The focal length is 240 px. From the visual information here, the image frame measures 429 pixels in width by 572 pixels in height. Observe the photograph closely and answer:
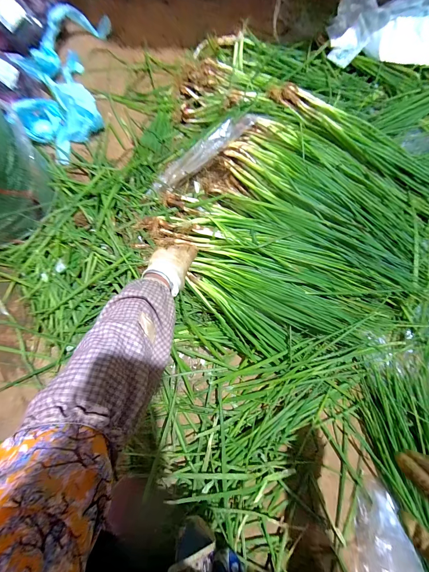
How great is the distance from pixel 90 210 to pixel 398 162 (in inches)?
29.52

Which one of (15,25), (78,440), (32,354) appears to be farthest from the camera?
(15,25)

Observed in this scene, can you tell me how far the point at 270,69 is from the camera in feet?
2.291

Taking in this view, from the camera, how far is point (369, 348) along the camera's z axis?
0.504 meters

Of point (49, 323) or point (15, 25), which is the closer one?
point (49, 323)

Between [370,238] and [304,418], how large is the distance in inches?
16.87

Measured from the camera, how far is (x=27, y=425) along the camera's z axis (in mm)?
197

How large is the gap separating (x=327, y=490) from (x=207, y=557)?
0.320m

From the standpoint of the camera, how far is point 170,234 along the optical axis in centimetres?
53.1

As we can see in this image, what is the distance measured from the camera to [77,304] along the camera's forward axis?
0.505m

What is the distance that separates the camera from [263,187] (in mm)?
571

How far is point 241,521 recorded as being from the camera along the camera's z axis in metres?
0.448

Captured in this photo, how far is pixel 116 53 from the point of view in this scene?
0.737m

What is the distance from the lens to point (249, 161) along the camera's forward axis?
57.3 centimetres

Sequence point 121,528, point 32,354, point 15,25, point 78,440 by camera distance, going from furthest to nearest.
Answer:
point 15,25
point 32,354
point 121,528
point 78,440

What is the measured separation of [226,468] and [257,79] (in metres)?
0.863

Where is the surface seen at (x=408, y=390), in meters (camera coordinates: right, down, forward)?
(0.421, 0.228, 0.514)

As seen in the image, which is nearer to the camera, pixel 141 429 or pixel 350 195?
pixel 141 429

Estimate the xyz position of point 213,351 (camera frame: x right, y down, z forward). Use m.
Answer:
(-0.003, 0.146, 0.526)

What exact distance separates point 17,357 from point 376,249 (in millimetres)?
836

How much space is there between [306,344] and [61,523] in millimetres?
462

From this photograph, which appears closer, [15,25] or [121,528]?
[121,528]

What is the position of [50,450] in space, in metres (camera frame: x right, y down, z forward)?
(-0.125, 0.125, 0.180)
